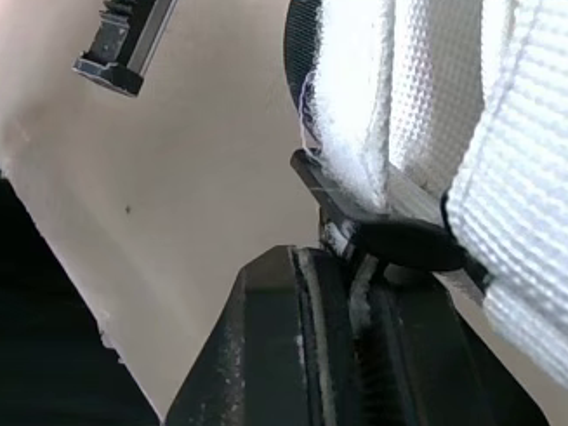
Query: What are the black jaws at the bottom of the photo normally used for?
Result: Gripping and picking up objects
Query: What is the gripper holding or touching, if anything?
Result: A thin black piece by the white fabric
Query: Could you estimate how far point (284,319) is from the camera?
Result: Approx. 70 millimetres.
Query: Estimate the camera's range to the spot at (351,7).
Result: Approx. 76 millimetres.
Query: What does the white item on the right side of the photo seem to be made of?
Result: It seems to be made of woven fabric.
